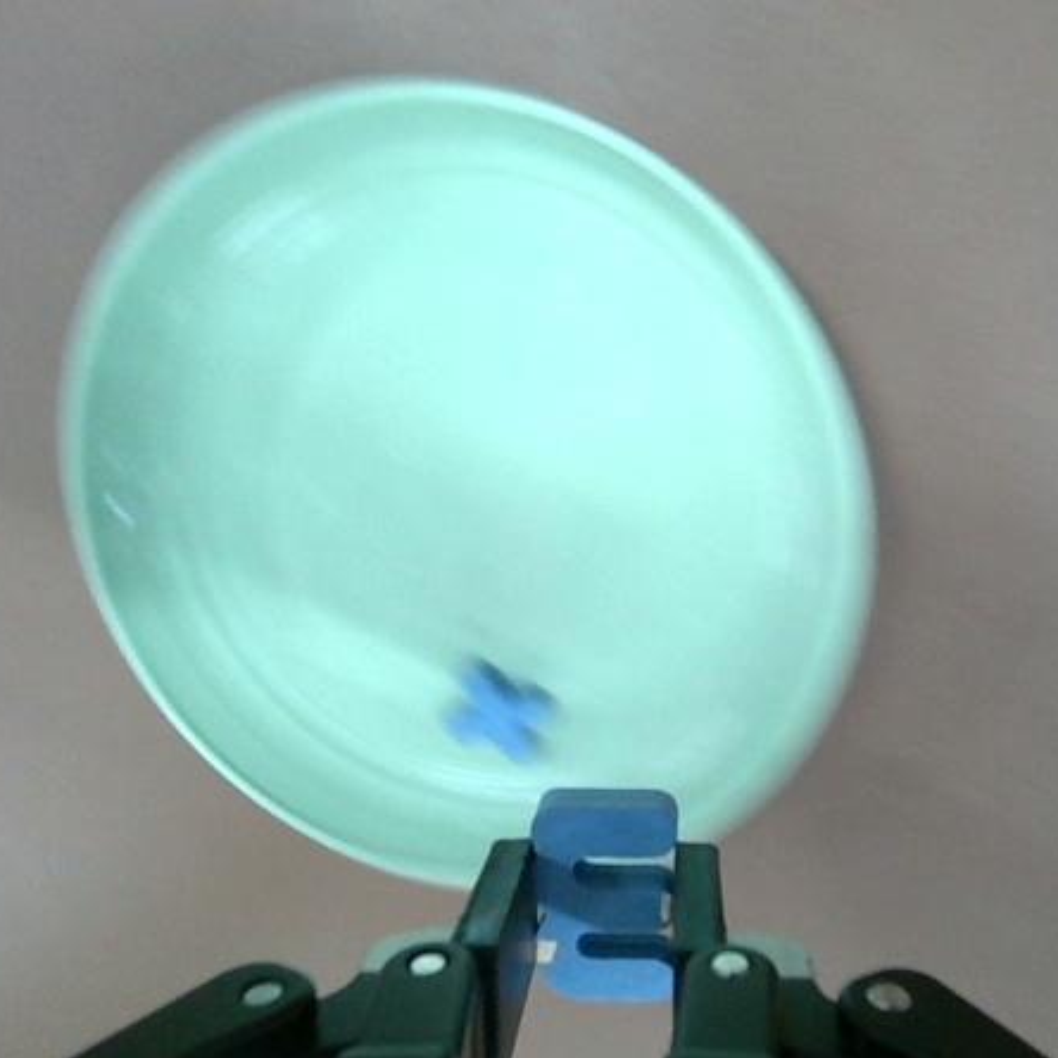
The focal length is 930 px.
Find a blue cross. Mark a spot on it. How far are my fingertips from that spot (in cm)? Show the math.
Where the fingertips would meet: at (601, 929), depth ≈ 16.4 cm
Blue cross: at (505, 712), depth ≈ 25.5 cm
Ahead = object depth − fingertip depth = 25.5 − 16.4 = 9.1 cm
Right of the fingertips ≈ -3.2 cm
Down from the fingertips ≈ -2.6 cm
Distance = √(ahead² + right² + down²) = √(9.1² + (-3.2)² + (-2.6)²) = 10.0 cm
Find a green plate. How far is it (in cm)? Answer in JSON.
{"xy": [448, 398], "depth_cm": 23.5}
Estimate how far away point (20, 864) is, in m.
0.317
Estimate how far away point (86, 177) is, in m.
0.236
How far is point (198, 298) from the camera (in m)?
0.230
